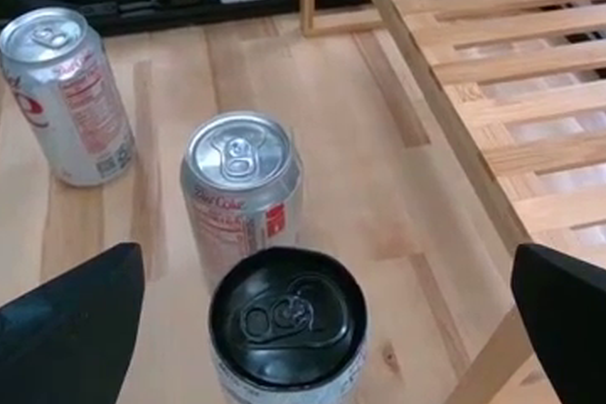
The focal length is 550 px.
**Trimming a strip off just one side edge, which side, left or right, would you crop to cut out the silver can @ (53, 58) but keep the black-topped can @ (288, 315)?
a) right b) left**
b

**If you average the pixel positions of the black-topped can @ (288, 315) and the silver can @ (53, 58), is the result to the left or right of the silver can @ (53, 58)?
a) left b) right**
b

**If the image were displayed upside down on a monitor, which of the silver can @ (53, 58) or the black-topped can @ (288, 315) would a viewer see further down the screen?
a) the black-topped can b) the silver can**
b

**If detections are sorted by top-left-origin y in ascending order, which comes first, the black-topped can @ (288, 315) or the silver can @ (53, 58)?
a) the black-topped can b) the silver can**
b

